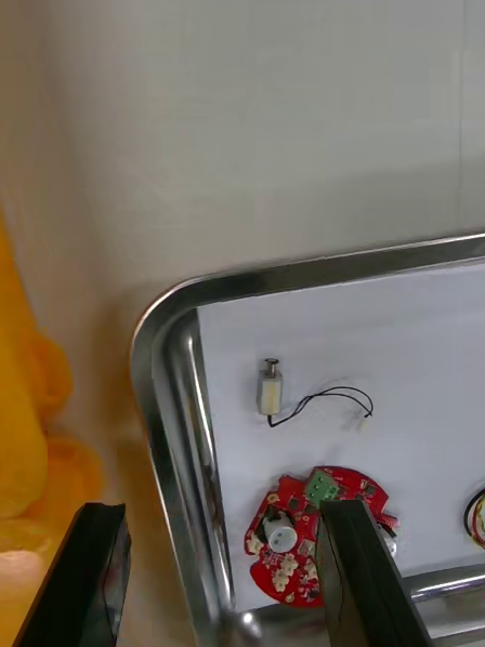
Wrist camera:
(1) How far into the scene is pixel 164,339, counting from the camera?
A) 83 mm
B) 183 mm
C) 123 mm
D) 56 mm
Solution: B
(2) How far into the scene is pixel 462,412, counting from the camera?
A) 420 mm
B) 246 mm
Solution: B
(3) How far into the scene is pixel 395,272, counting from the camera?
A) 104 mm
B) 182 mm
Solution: B
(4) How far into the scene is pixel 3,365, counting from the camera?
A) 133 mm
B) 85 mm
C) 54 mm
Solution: A
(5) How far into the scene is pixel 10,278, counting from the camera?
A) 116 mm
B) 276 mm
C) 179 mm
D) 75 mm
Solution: C
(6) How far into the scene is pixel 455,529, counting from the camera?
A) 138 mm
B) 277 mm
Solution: B
